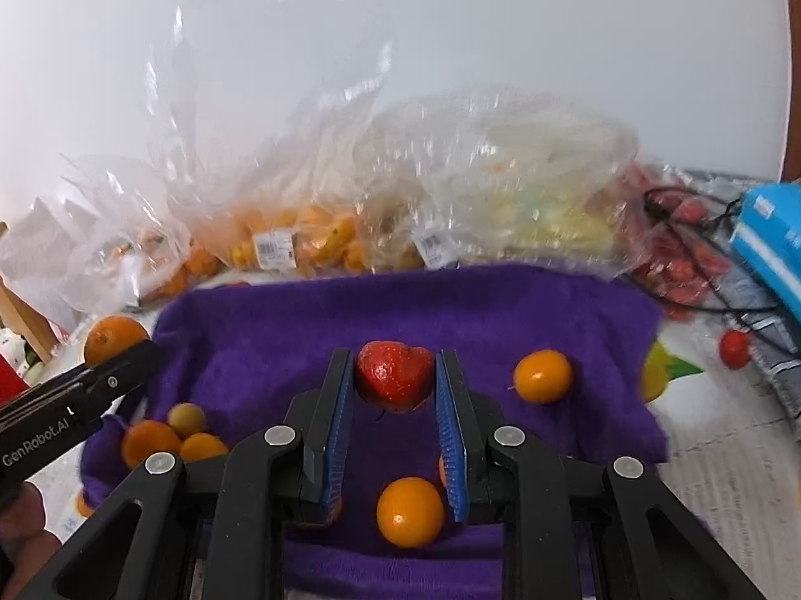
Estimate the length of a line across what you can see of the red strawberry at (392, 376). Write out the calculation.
Physical size ≈ 2.1 cm
Opposite edges: (388, 409), (397, 341)
Size in the image = √((397 − 388)² + (409 − 341)²) = 69 px
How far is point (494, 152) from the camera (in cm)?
23.7
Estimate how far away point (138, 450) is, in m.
0.19
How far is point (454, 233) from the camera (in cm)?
29.2
